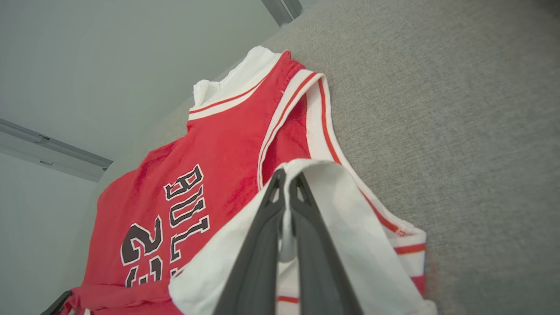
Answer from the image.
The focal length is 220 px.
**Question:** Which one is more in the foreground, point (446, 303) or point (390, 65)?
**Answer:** Point (446, 303)

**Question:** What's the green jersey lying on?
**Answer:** The jersey is red, not green; it's on a grey surface.

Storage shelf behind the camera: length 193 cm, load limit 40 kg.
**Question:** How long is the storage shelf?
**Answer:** 193 cm

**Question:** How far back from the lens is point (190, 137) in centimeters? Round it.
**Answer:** 26 centimetres

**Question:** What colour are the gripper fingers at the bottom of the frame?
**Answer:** Dark grey or black.

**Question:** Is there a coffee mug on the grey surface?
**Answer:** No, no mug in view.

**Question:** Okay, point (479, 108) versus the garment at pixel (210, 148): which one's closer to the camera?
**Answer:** Point (479, 108)

